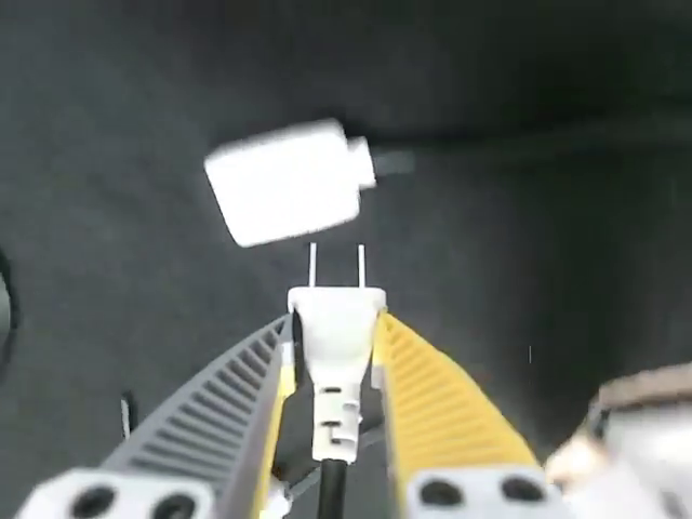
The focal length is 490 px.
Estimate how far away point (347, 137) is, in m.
0.187
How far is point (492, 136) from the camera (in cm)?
18.6
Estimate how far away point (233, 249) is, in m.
0.210
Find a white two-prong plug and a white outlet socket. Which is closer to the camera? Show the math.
White two-prong plug: pixel (334, 309), depth: about 12.7 cm
White outlet socket: pixel (287, 184), depth: about 18.0 cm
Compare the depths: 12.7 < 18.0
Answer: white two-prong plug
